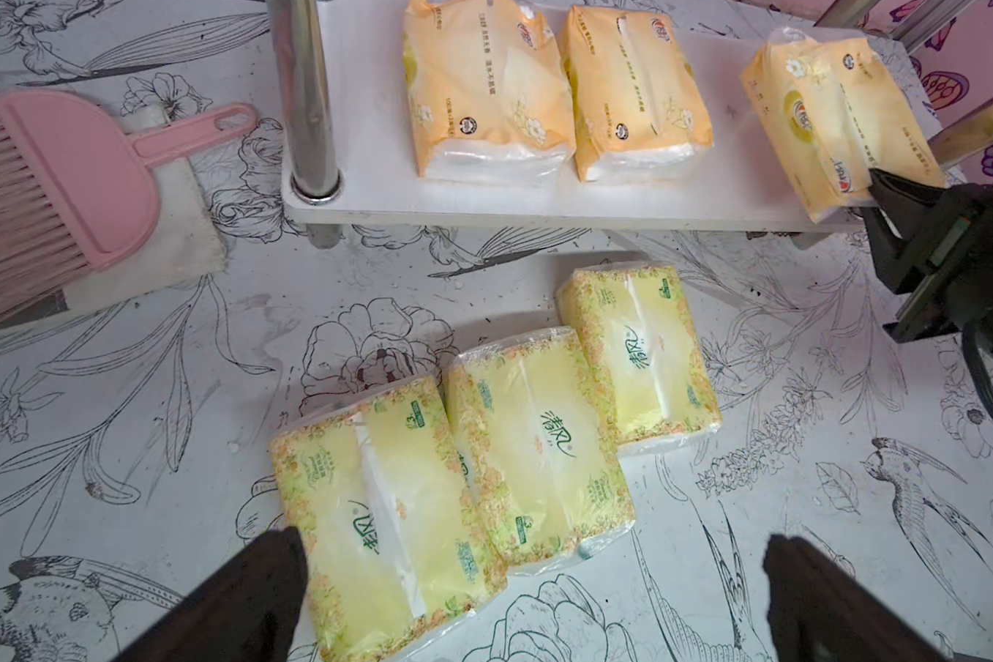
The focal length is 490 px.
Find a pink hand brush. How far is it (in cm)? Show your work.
Position in the image: (20, 192)
Endpoints: (35, 90), (121, 259)
Apparent size = √((121 - 35)² + (259 - 90)²) = 190 px
Actual size ≈ 11.8 cm
Depth = focal length · actual size / apparent size = 490 · 11.8 / 190 = 30.4 cm
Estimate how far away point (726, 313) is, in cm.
44.6
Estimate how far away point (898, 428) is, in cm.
45.6
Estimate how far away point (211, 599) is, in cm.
7.3
